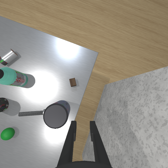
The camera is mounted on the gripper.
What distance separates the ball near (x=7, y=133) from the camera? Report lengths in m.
0.295 metres.

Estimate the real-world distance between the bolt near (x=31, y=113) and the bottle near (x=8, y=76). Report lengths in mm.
149 millimetres.

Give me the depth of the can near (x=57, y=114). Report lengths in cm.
23.7 centimetres.

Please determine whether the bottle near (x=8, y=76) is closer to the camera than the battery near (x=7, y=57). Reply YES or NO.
YES.

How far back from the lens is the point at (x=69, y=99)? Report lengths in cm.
36.3 centimetres.

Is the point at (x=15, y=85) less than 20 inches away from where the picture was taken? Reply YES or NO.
YES.

